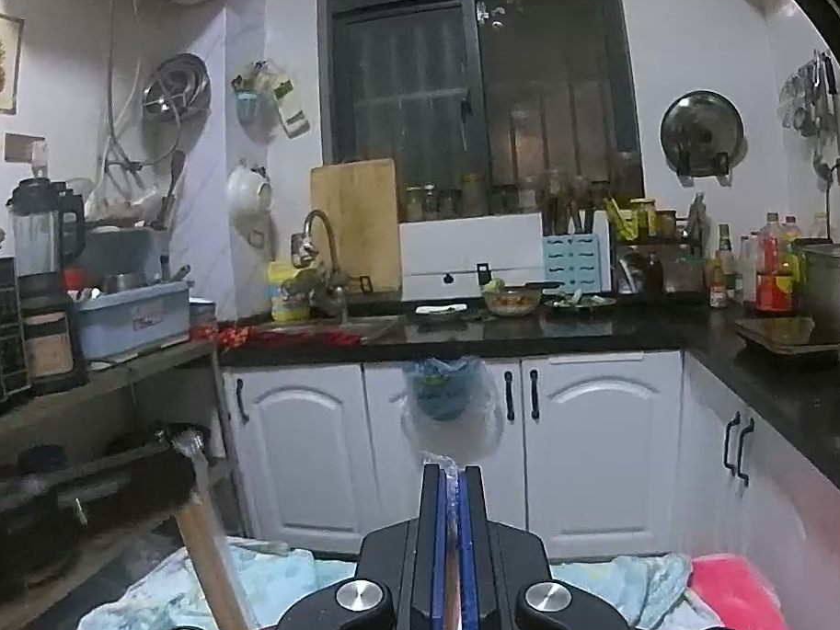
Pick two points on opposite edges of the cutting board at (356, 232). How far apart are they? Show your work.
Actual size ~ 40.7 cm
Endpoints: (351, 163), (360, 277)
Size in pixels = sqrt((360 - 351)**2 + (277 - 163)**2) = 114 px
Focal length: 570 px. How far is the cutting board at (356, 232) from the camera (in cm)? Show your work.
Depth = focal length * actual size / size in pixels = 570 * 40.7 / 114 = 203.5 cm
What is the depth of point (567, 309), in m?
1.707
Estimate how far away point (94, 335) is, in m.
1.096
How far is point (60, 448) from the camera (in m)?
1.076
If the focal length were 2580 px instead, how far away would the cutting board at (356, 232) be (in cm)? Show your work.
Depth = focal length * actual size / size in pixels = 2580 * 40.7 / 114 = 921.1 cm
